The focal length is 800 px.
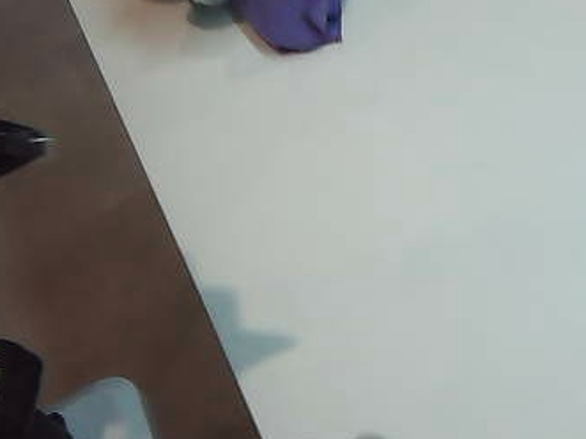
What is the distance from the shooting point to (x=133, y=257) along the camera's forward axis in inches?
70.97

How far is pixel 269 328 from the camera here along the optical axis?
0.671m

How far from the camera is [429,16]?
803 millimetres

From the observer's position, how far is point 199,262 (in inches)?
28.68

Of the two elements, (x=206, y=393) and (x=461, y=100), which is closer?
(x=461, y=100)

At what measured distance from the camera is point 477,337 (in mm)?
606

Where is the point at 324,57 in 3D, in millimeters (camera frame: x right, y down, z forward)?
(31, -166, 818)

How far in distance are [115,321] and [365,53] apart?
1076 mm

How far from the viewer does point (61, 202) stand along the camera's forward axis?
77.04 inches

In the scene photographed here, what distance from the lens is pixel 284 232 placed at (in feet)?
2.349

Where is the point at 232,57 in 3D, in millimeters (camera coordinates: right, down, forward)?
(-64, -172, 859)

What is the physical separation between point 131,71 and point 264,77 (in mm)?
158

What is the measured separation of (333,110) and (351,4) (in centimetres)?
14.7

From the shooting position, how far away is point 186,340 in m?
1.641

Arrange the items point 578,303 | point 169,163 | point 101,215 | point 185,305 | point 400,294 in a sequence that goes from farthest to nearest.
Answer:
point 101,215 → point 185,305 → point 169,163 → point 400,294 → point 578,303

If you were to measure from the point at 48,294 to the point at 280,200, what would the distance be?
1200mm

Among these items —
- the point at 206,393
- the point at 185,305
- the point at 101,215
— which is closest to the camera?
the point at 206,393

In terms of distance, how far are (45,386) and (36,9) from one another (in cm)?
118.3

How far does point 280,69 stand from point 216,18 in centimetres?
12.4

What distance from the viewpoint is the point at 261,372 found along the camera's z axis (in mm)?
652

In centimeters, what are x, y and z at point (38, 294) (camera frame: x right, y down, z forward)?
(-52.9, 15.3, 182.6)

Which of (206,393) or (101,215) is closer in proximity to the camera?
(206,393)

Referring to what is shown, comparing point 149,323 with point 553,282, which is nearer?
point 553,282
